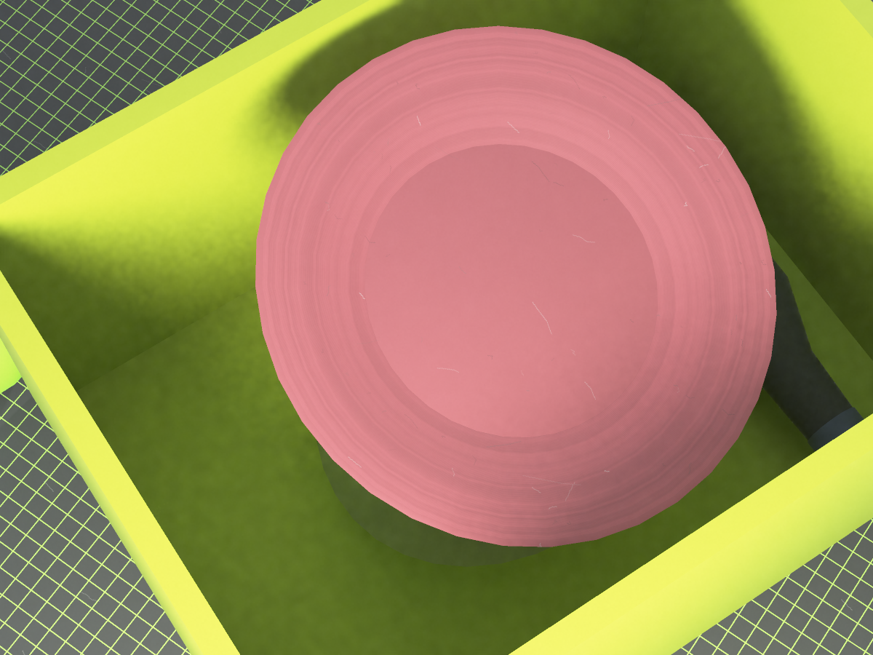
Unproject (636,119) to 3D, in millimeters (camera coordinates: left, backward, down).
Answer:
(-91, -824, -95)

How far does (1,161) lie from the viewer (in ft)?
3.346

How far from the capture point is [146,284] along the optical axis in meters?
0.909

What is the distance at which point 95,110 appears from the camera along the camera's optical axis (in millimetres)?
1033

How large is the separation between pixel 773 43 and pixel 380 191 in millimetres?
223

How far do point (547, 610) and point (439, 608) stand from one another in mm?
55

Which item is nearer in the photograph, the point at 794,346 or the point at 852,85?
the point at 852,85

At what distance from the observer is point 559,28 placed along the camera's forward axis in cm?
94.6

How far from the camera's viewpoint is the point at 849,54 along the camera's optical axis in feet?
2.717

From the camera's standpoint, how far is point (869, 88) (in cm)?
82.8

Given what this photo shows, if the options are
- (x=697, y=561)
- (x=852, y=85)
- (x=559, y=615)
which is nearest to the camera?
(x=697, y=561)

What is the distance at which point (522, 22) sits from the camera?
916 mm

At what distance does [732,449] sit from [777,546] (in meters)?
0.153

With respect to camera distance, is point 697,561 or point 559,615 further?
point 559,615

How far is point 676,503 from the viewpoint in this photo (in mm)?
945

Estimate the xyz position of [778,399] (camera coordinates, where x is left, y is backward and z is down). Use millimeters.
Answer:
(-176, -934, 37)

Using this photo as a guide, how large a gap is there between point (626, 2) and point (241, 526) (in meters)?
0.345

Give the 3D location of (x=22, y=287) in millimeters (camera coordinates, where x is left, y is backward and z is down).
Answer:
(191, -837, -18)

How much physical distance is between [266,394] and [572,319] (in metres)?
0.223

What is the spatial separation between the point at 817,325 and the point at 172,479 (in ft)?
1.171

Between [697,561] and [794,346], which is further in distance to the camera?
[794,346]

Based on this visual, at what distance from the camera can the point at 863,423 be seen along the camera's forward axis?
73.3cm

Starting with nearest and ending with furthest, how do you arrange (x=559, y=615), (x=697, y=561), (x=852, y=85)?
1. (x=697, y=561)
2. (x=852, y=85)
3. (x=559, y=615)
